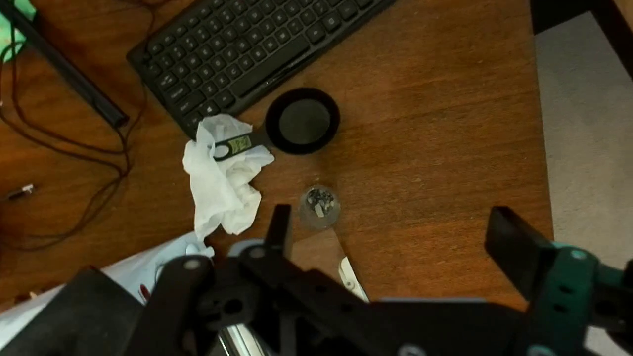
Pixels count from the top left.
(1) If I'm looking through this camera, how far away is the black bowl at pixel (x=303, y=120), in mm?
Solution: ~471 millimetres
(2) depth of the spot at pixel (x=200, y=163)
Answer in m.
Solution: ~0.445 metres
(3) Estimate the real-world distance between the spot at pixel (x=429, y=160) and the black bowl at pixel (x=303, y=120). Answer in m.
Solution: ~0.175 metres
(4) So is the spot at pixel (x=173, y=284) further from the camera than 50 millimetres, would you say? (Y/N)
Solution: Y
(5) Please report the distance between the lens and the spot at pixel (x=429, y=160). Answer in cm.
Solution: ~47.9 centimetres
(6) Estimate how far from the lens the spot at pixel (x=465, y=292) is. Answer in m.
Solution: ~0.505 metres
